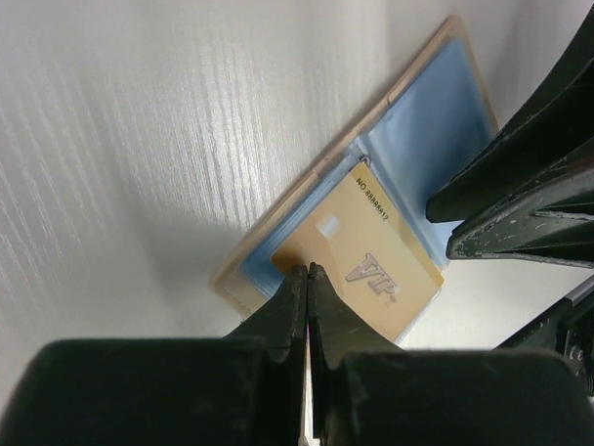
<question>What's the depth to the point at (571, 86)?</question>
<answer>14.7 cm.</answer>
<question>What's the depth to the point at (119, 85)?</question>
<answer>10.9 cm.</answer>
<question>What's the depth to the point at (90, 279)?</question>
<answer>11.8 cm.</answer>
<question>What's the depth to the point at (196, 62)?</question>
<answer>11.8 cm.</answer>
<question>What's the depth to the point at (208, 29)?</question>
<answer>11.8 cm.</answer>
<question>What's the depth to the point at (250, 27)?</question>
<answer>12.4 cm.</answer>
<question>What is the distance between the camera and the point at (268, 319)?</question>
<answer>Estimated at 9.1 cm.</answer>
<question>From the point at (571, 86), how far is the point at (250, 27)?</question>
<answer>About 12.6 cm apart.</answer>
